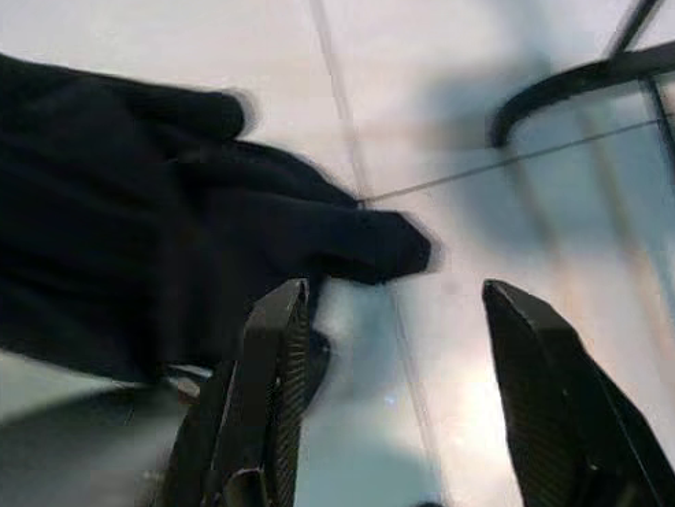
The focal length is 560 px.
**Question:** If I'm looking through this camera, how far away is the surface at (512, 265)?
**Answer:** 26.3in

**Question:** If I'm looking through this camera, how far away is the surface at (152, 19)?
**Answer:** 33.1in

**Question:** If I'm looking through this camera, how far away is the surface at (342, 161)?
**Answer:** 29.2in

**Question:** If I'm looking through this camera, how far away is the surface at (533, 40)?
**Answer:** 28.3in

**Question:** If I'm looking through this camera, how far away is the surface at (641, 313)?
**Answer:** 24.8in

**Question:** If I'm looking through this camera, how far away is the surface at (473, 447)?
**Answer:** 25.8in

